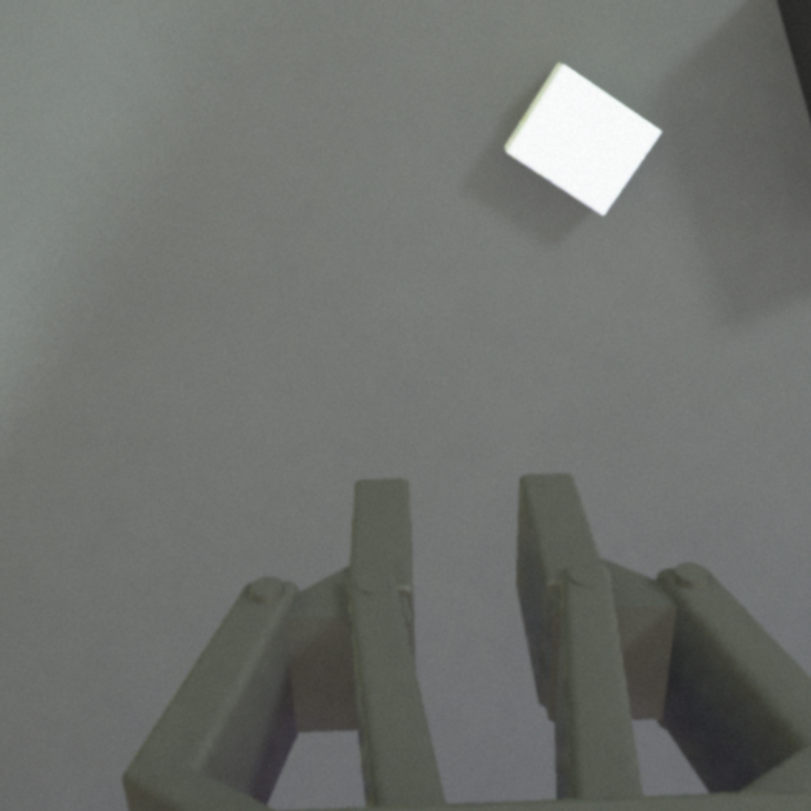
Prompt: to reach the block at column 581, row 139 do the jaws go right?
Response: Yes

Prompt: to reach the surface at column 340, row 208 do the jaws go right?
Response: No

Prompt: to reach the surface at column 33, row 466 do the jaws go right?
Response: No

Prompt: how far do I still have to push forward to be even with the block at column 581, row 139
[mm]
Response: 182 mm

